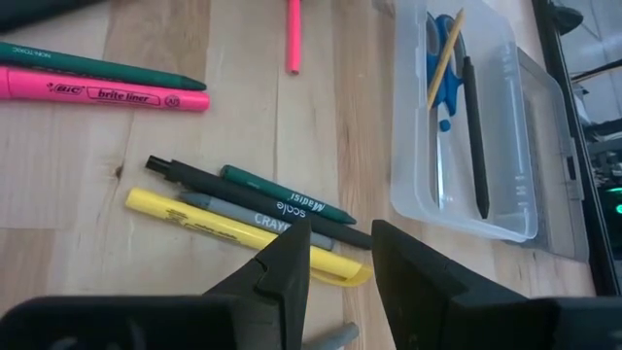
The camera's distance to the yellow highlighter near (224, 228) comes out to 15 cm.
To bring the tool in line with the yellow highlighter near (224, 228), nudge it left.
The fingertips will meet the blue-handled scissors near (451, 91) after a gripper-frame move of 11 cm to the right, 3 cm up and 19 cm forward.
